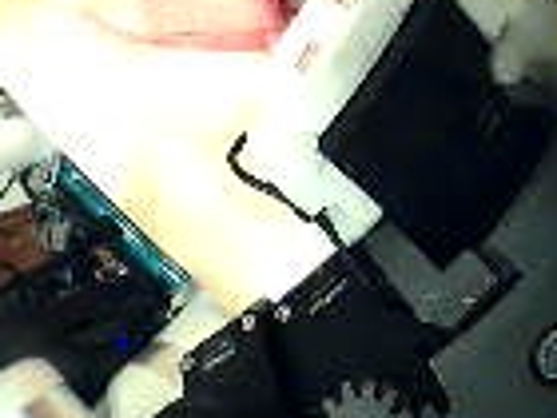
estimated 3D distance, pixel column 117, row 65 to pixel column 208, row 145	15 centimetres
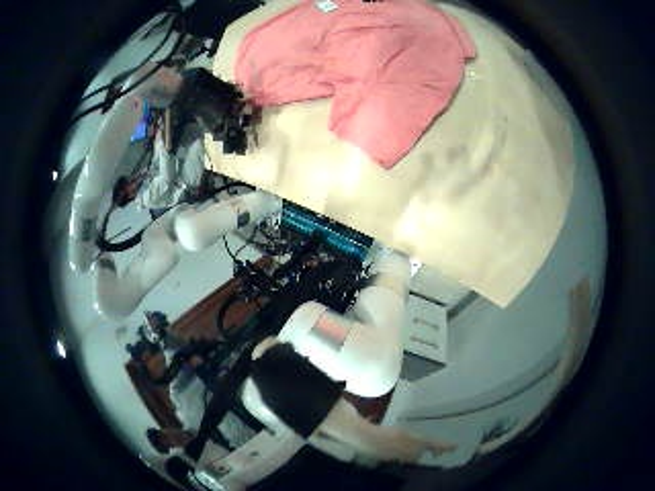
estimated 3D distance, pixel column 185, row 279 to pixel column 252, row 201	169 centimetres
